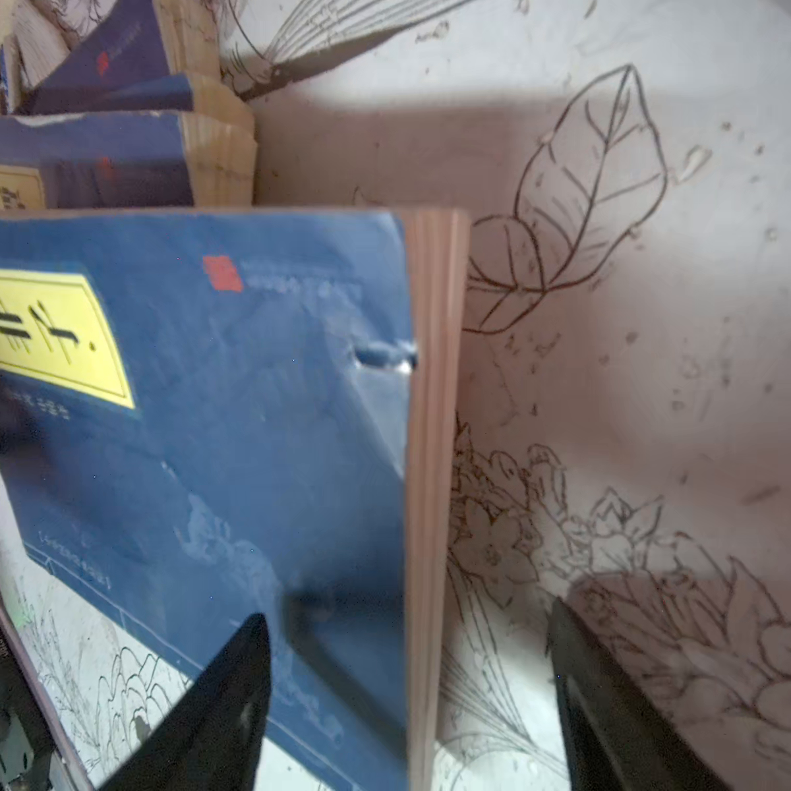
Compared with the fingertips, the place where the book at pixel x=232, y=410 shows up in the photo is higher.
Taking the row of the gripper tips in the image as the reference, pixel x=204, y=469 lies above it.
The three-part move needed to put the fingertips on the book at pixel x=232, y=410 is 3.1cm left, 4.7cm up and 1.0cm forward.
